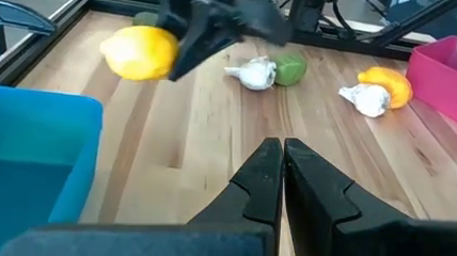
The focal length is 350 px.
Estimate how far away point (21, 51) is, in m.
0.39
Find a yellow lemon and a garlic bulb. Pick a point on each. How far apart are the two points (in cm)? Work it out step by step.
Yellow lemon: at (140, 49), depth: about 29.5 cm
Garlic bulb: at (368, 96), depth: about 43.5 cm
Offset in the image plane: about 24.5 cm
Depth offset = 43.5 - 29.5 = 14.0 cm
Total distance = sqrt(offset in the image plane^2 + depth offset^2) = sqrt(24.5^2 + 14.0^2) = 28.2 cm
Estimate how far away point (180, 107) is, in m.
0.39
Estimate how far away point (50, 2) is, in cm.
263.4
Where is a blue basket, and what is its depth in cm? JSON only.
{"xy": [5, 141], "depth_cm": 27.4}
